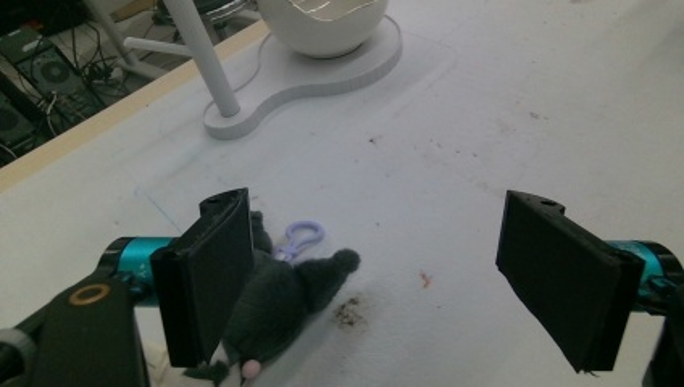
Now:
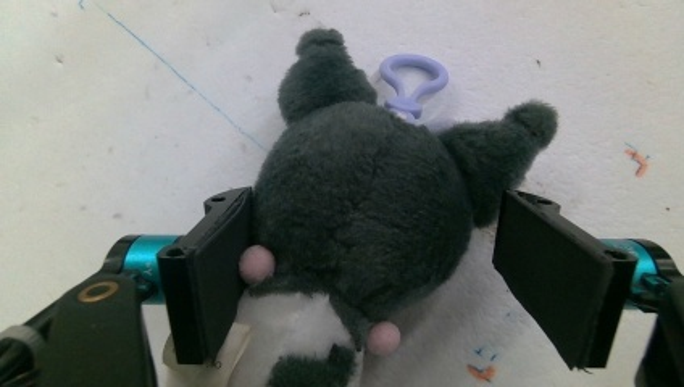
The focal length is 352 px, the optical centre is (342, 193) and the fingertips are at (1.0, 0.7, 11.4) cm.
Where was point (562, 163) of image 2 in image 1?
[383, 281]
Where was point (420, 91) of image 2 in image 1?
[302, 242]
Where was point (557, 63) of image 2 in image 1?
[388, 224]
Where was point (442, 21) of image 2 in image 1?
[329, 202]
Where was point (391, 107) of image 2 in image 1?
[281, 251]
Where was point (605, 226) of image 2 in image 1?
[404, 318]
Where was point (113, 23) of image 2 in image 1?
[150, 202]
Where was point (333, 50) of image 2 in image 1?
[255, 222]
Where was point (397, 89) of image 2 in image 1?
[290, 240]
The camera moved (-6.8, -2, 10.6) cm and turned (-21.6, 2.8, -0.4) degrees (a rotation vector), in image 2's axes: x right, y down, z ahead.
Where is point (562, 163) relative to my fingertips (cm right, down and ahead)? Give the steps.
Same point in image 1: (383, 281)
Lens distortion: small
Without the rotation = (383, 281) rotated by (21.6, -2.8, 0.4) degrees = (365, 146)
Shift in x = 365 - 562 = -197 px
Pixels from centre = 365 - 342 = 23 px
Depth = (focal length * move right - pixels from centre * move ahead) / shift = (352 * (-6.8) - 23 * 10.6) / (-197) = (-2393.6 - 243.8) / (-197) = -2637.4 / (-197) = 13.4 cm
Right of the camera = (x - centre x) * depth / focal length = (562 - 342) * 13.4 / 352 = 8.4 cm
Down from the camera = (y - centre y) * depth / focal length = (163 - 193) * 13.4 / 352 = -1.1 cm
Offset = (right, down, depth) - fingertips = (8.4, -1.1, 13.4) - (1.0, 0.7, 11.4) = (7.4, -1.8, 2.0) cm
Would closing now pinch that exact spot? no
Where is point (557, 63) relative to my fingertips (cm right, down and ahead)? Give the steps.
Same point in image 1: (388, 224)
Lens distortion: small
Without the rotation = (388, 224) rotated by (21.6, -2.8, 0.4) degrees = (372, 89)
Shift in x = 372 - 557 = -185 px
Pixels from centre = 372 - 342 = 30 px
Depth = (focal length * move right - pixels from centre * move ahead) / shift = (352 * (-6.8) - 30 * 10.6) / (-185) = (-2393.6 - 318) / (-185) = -2711.6 / (-185) = 14.7 cm
Right of the camera = (x - centre x) * depth / focal length = (557 - 342) * 14.7 / 352 = 9.0 cm
Down from the camera = (y - centre y) * depth / focal length = (63 - 193) * 14.7 / 352 = -5.4 cm
Offset = (right, down, depth) - fingertips = (9.0, -5.4, 14.7) - (1.0, 0.7, 11.4) = (8.0, -6.1, 3.3) cm
Would closing now pinch that exact spot? no
